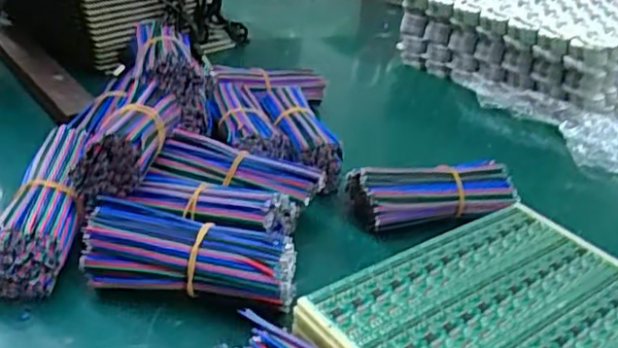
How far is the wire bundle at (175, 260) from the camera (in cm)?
32.7
